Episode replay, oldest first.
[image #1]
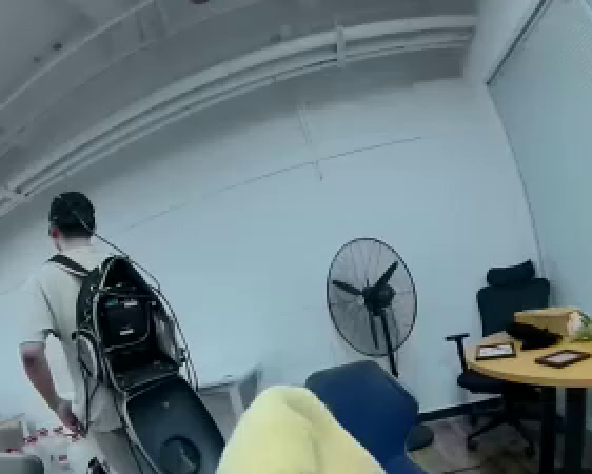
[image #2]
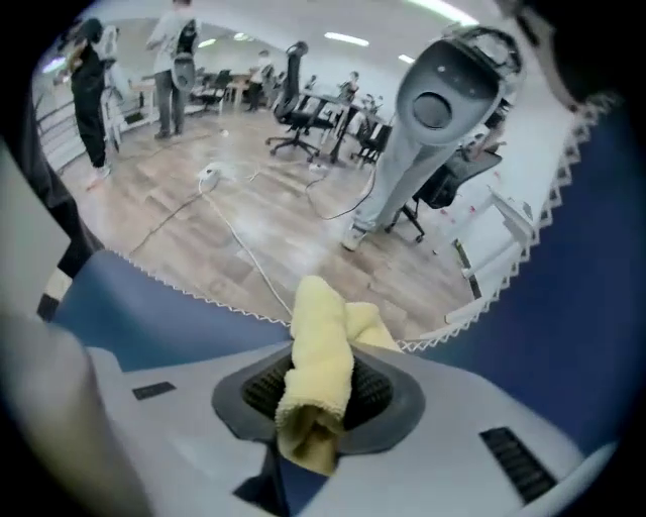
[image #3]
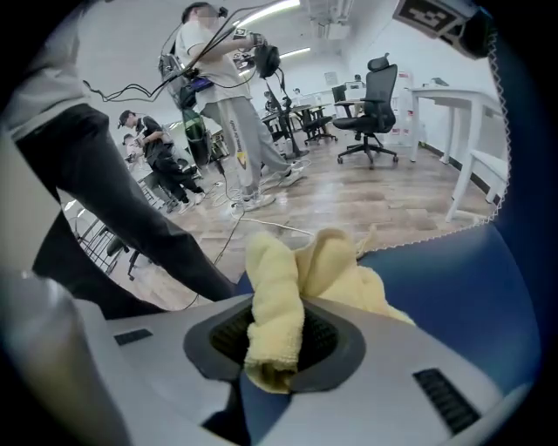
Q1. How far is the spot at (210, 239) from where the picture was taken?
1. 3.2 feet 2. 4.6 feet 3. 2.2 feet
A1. 1

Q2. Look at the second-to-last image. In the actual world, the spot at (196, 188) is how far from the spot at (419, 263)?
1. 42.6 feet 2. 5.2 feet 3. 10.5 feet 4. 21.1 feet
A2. 2

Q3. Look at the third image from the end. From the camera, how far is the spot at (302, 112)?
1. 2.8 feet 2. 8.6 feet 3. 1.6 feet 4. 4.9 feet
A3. 2

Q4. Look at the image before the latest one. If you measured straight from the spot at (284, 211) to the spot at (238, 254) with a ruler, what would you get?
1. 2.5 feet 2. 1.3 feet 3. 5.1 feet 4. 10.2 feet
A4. 2

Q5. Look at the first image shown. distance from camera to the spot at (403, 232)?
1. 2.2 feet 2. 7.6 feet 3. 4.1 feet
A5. 2

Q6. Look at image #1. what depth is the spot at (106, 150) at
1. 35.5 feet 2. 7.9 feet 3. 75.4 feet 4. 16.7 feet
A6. 2

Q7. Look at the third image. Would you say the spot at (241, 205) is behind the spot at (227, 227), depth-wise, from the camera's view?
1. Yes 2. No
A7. 1

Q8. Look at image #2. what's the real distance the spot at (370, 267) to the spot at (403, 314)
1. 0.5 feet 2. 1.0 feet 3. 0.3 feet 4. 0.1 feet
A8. 2

